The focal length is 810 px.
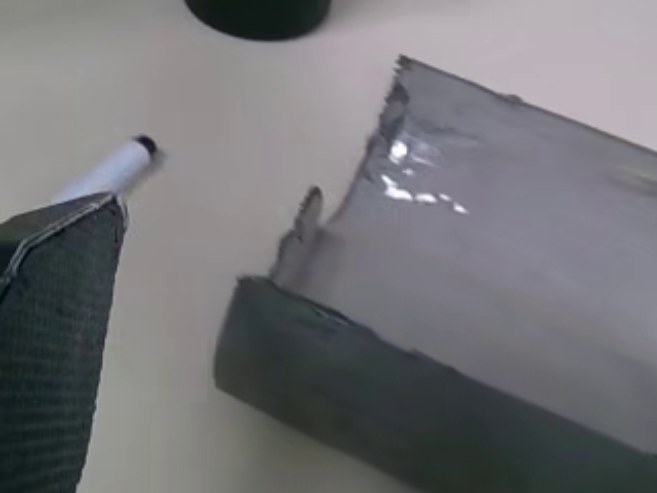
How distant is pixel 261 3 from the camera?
282mm

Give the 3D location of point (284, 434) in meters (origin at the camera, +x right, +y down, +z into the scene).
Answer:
(-0.010, 0.042, 0.186)

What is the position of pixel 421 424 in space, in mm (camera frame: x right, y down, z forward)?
(19, 36, 170)

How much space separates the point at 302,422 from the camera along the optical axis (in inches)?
7.24

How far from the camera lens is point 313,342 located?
0.541 ft

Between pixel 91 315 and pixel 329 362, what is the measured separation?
83 millimetres

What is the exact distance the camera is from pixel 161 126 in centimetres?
25.3

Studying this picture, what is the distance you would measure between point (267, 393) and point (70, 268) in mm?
103

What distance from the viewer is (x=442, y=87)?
0.786 ft

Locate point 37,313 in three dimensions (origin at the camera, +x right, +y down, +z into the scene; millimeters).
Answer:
(-27, 6, 75)

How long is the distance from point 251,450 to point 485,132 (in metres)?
0.116

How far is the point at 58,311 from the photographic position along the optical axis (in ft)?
0.266

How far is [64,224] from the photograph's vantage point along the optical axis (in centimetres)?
8.3

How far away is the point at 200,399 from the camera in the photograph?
18.9cm

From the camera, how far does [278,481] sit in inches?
7.00
